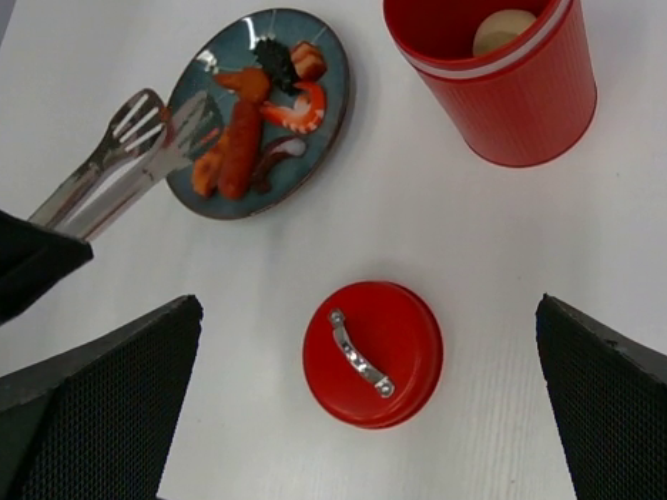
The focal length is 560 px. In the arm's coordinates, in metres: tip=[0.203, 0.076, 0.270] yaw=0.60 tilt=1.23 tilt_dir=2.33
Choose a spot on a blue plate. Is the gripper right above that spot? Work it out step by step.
Blue plate: pixel (290, 26)
Where the gripper would land: (528, 371)
Offset right in the picture ≈ -0.190 m
Offset up in the picture ≈ 0.321 m
Picture right, in the arm's axes = (cos(yaw), sin(yaw)) = (cos(0.60), sin(0.60)) = (0.825, 0.565)
Picture up, in the arm's axes = (-sin(yaw), cos(yaw)) = (-0.565, 0.825)
Move = offset right * picture right + offset up * picture up = -0.190 * (0.825, 0.565) + 0.321 * (-0.565, 0.825) = (-0.338, 0.157) m
Goal = tip + move = (0.203, 0.076) + (-0.338, 0.157) = (-0.135, 0.233) m
Distance to move = sqrt((-0.338)^2 + 0.157^2) = 0.373 m
Lined up (within 0.02 m)? 0.373 >= 0.02, so no
